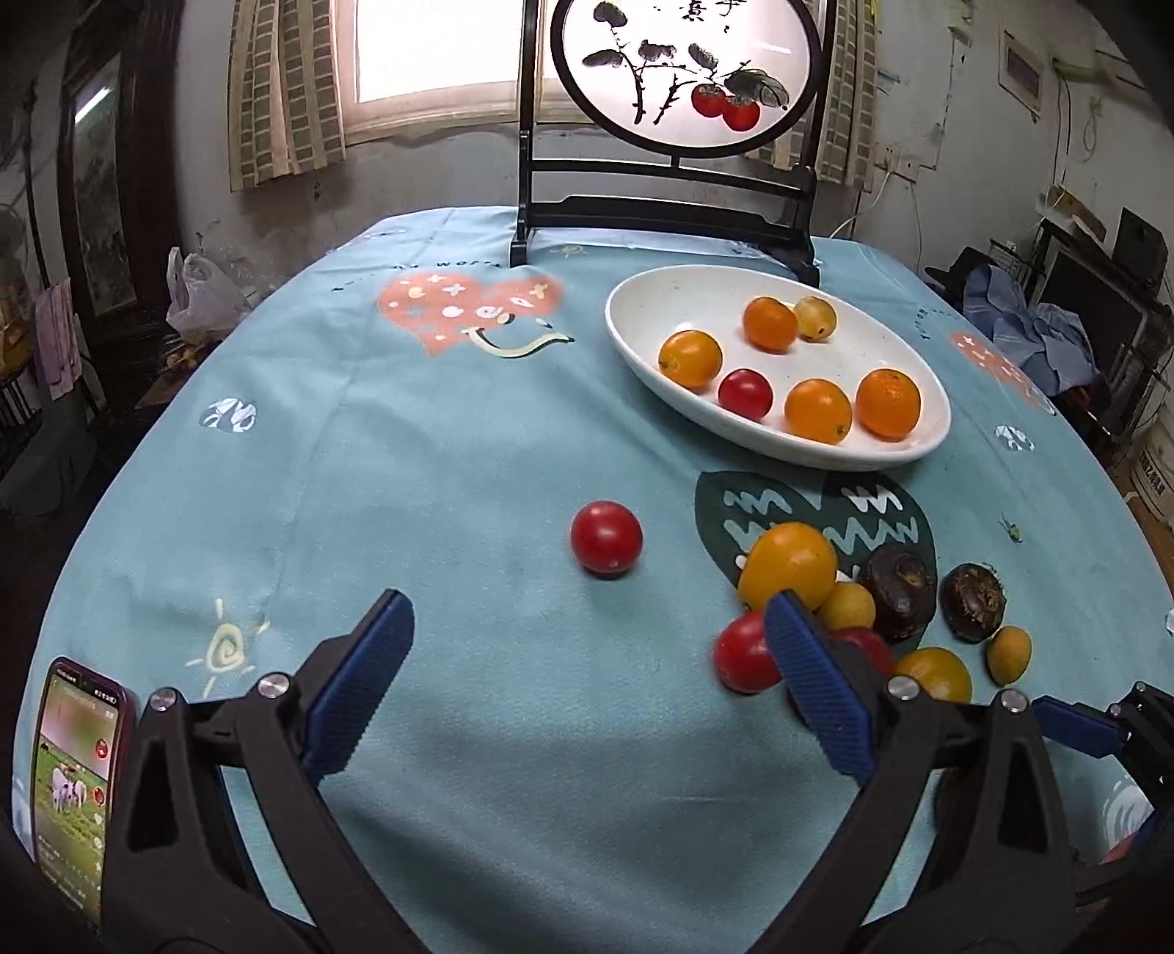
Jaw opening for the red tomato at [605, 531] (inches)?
roughly 1.1 in

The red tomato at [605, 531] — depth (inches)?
roughly 6.8 in

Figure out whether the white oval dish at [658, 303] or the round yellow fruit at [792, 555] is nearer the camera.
the round yellow fruit

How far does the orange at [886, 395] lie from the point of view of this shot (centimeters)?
roughly 23.0 cm

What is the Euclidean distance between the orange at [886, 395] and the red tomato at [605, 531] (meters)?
roughly 0.197 m

